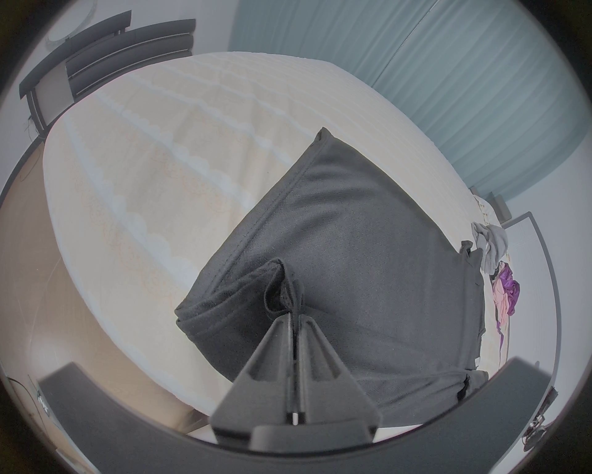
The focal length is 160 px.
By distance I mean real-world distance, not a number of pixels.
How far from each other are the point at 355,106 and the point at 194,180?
45.7 centimetres

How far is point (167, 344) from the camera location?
0.077 metres

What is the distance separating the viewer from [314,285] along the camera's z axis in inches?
4.85

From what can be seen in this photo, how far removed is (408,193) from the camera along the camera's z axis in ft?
0.811

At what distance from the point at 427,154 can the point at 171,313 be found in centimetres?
84.6

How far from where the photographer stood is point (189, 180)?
0.121 metres

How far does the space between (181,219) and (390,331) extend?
215 millimetres

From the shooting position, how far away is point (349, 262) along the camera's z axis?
0.142m

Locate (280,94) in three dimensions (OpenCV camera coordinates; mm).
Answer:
(-27, -262, 233)

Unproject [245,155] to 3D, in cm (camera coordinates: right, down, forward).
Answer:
(-5.1, -8.4, 15.1)

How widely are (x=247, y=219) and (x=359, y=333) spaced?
0.447 feet

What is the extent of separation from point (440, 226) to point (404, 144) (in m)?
0.275

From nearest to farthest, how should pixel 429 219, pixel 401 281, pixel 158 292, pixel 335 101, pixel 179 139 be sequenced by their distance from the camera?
pixel 158 292
pixel 179 139
pixel 401 281
pixel 429 219
pixel 335 101

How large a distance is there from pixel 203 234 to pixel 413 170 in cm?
43.3

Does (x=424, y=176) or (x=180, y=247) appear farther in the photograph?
(x=424, y=176)

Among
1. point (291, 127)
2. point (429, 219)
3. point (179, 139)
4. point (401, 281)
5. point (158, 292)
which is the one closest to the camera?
point (158, 292)

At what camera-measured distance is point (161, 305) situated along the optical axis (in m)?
0.084

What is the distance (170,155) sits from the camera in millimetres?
121

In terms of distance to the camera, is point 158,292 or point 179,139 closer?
point 158,292

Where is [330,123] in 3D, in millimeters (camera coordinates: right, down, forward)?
(61, -199, 241)

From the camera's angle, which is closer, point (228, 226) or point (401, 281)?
point (228, 226)

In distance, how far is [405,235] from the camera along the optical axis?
191 millimetres

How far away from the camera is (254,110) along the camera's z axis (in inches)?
7.32
